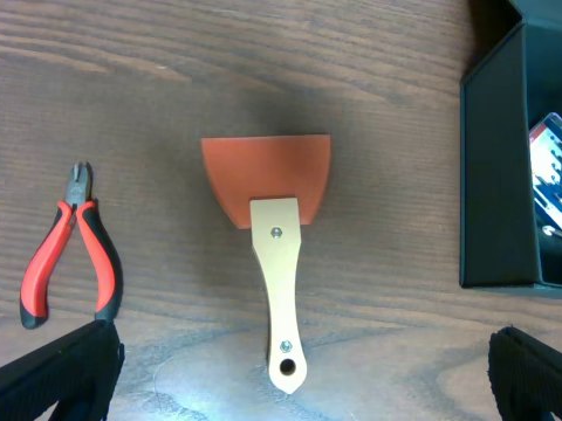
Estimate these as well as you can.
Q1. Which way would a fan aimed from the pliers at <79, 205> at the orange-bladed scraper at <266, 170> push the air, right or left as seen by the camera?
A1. right

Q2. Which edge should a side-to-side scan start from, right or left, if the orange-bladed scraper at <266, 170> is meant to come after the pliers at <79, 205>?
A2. left

